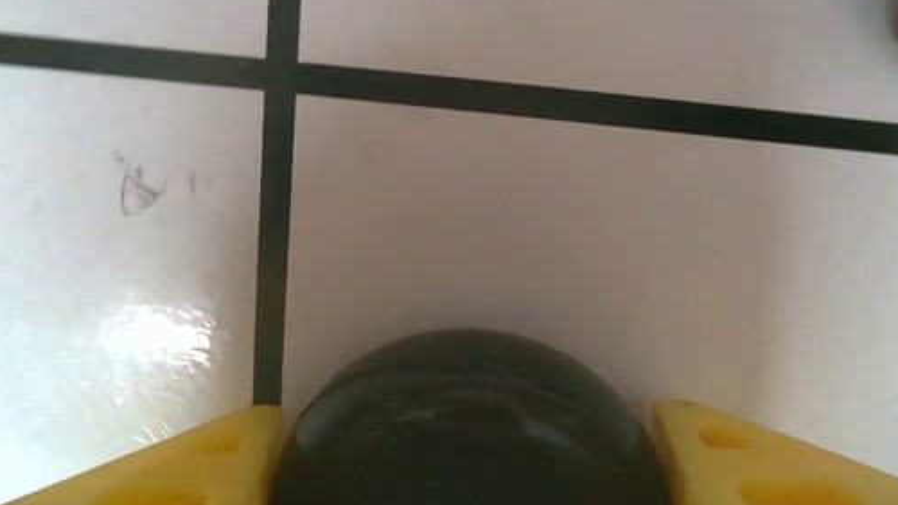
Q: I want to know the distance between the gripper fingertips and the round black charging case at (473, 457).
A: 2.1 cm
